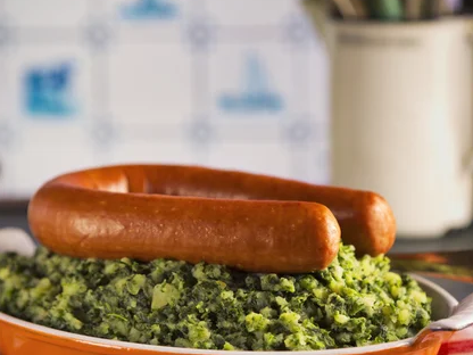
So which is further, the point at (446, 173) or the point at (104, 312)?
the point at (446, 173)
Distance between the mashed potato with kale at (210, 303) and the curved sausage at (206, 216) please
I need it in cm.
4.8 centimetres
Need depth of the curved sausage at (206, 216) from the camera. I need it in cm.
80.5 centimetres
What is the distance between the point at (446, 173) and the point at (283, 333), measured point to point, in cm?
42.5 centimetres
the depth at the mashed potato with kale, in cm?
79.1 centimetres
